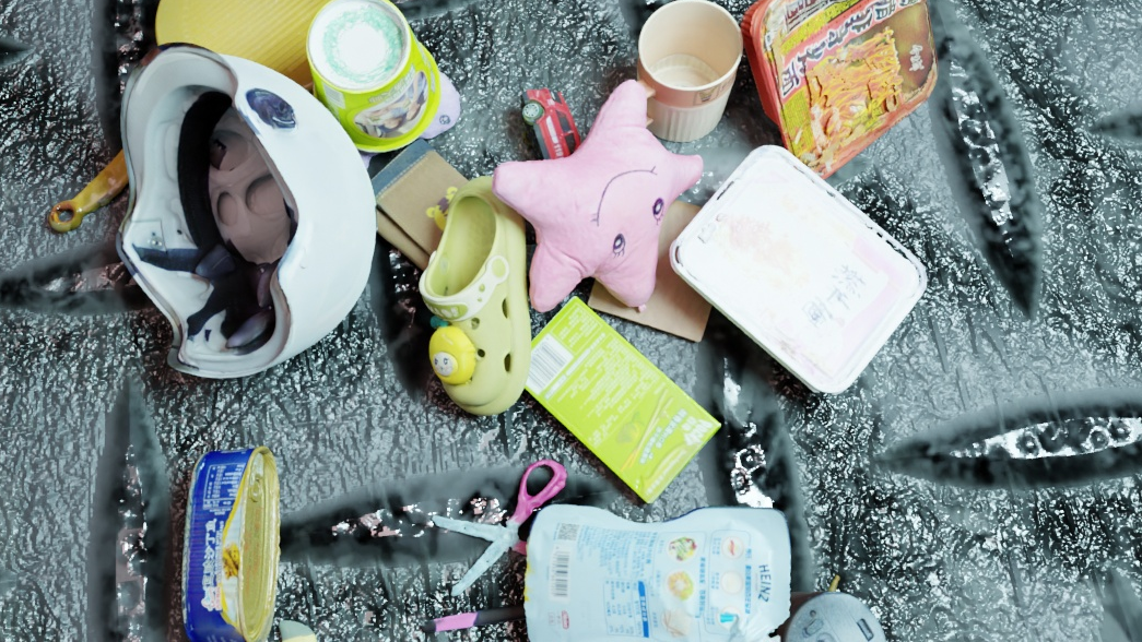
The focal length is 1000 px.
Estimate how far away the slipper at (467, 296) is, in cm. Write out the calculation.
Edge pixels: (468, 181), (480, 415)
True size across the line of sight: about 18.5 cm
Apparent size = sqrt((480 - 468)^2 + (415 - 181)^2) = 234 px
Depth = focal length * true size / apparent size = 1000 * 18.5 / 234 = 79.1 cm
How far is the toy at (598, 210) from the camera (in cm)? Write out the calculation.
Edge pixels: (629, 79), (629, 307)
True size across the line of sight: about 18.1 cm
Apparent size = 307 - 79 = 228 px
Depth = focal length * true size / apparent size = 1000 * 18.1 / 228 = 79.4 cm
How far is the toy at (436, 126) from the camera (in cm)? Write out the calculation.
Edge pixels: (367, 166), (453, 84)
True size across the line of sight: about 10.6 cm
Apparent size = sqrt((453 - 367)^2 + (166 - 84)^2) = 119 px
Depth = focal length * true size / apparent size = 1000 * 10.6 / 119 = 89.1 cm
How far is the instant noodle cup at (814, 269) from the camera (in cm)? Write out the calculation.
Edge pixels: (712, 195), (887, 341)
True size across the line of sight: about 18.3 cm
Apparent size = sqrt((887 - 712)^2 + (341 - 195)^2) = 228 px
Depth = focal length * true size / apparent size = 1000 * 18.3 / 228 = 80.3 cm
